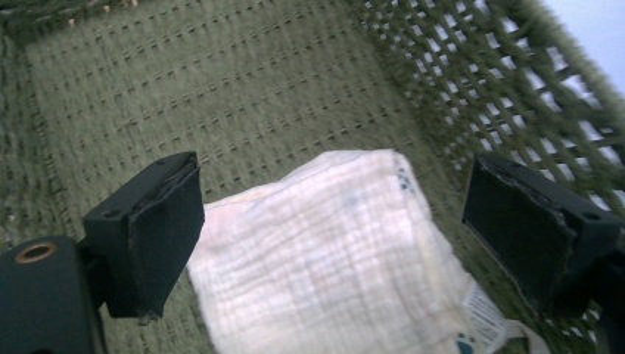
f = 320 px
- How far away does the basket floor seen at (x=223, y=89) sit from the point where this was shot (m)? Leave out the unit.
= 0.24
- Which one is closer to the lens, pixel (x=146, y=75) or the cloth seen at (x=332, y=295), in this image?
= cloth seen at (x=332, y=295)
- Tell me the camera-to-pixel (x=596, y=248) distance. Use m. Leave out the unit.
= 0.06
